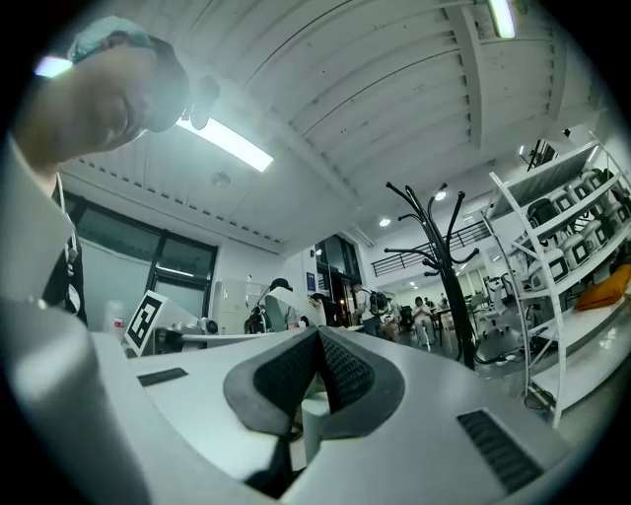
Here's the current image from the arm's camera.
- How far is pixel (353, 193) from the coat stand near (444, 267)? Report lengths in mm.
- 1791 mm.
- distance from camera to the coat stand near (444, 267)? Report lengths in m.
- 0.419 m.
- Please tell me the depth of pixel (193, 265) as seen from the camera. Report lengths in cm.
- 209.1 cm.
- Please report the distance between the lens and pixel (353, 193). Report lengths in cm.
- 197.8 cm.
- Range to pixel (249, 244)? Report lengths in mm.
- 2648 mm.
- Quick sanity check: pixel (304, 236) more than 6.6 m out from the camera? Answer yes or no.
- No.
